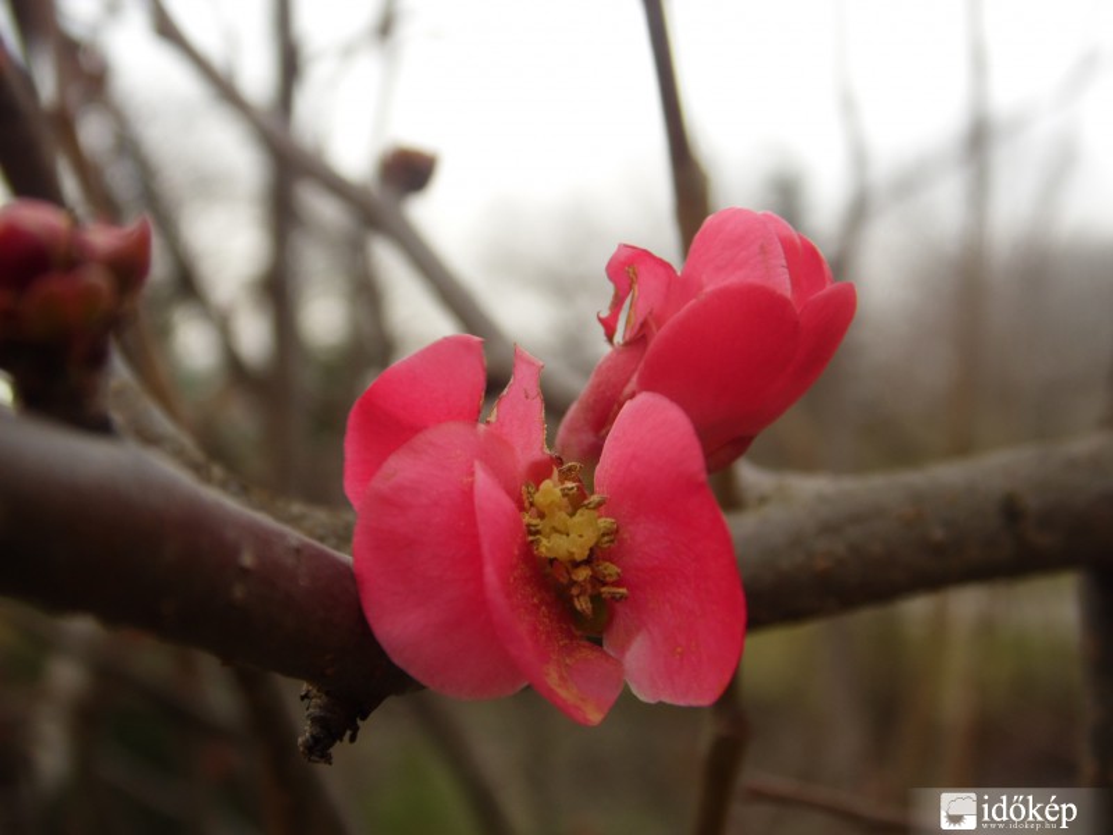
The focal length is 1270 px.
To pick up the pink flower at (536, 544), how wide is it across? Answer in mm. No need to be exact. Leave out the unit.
35
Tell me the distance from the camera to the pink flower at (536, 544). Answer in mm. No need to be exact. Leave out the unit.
102
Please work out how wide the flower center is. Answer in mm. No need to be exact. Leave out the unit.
7
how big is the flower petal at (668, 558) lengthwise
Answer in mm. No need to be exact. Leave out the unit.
24
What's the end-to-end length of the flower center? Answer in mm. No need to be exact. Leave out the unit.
13
